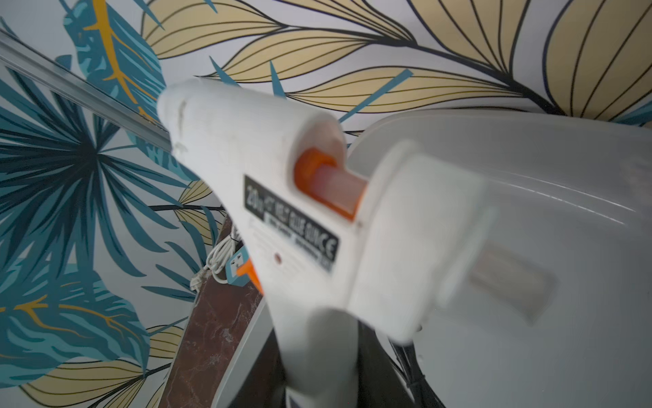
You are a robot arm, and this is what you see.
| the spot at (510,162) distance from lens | 24.0 centimeters |
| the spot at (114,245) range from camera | 46.2 centimeters |
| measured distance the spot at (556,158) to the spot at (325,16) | 24.1 centimeters |
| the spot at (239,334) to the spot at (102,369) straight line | 30.1 centimeters |
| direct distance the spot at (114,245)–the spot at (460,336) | 60.8 centimeters |
